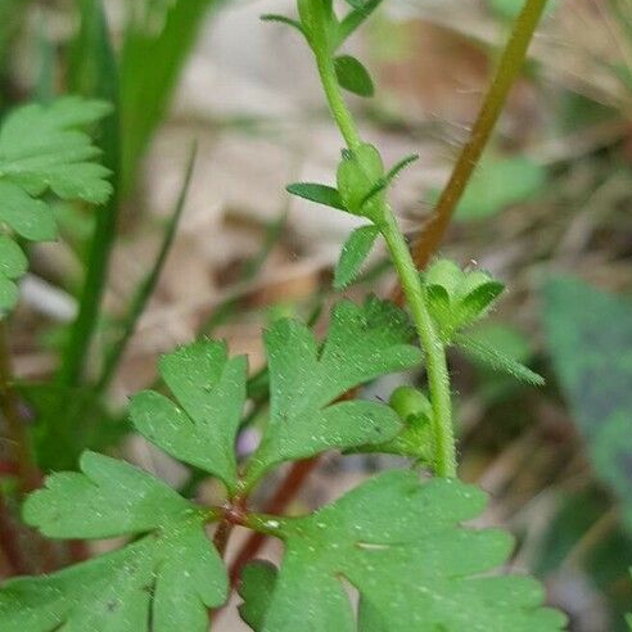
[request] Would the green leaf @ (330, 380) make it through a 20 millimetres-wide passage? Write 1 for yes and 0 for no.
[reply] 1
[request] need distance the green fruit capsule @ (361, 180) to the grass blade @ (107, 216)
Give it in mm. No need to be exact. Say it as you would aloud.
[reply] Thirty-six millimetres.
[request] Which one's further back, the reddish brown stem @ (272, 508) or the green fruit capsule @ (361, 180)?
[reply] The reddish brown stem.
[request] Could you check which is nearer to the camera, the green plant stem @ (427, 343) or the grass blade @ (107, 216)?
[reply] The green plant stem.
